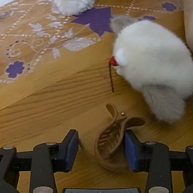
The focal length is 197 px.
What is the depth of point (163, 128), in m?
0.179
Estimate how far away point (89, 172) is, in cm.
16.1
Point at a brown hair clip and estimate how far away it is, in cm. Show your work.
Pixel: (115, 141)
Endpoints: (107, 169), (125, 113)
Span in pixels = sqrt((125 - 107)**2 + (169 - 113)**2) = 59 px
Actual span ~ 4.6 cm
Depth = focal length * actual span / span in pixels = 197 * 4.6 / 59 = 15.4 cm
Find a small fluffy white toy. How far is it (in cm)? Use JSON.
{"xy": [154, 70], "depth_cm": 16.9}
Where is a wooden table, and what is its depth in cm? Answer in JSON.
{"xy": [39, 99], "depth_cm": 20.4}
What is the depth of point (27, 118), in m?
0.191
